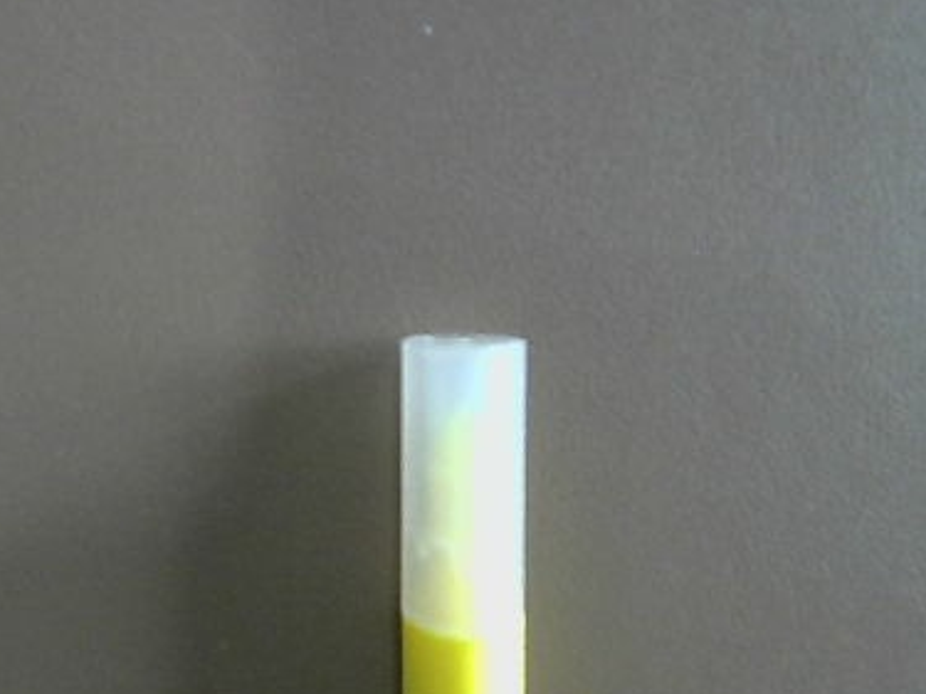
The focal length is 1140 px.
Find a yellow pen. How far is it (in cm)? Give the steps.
Position in the image: (463, 640)
Edge pixels: (401, 611), (525, 610)
Size in the image = √((525 − 401)² + (611 − 610)²) = 124 px
Actual size ≈ 1.4 cm
Distance from the camera = focal length × actual size ÷ size in the image = 1140 × 1.4 ÷ 124 = 12.9 cm
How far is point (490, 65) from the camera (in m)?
0.15
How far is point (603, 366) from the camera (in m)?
0.15
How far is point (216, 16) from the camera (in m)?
0.15
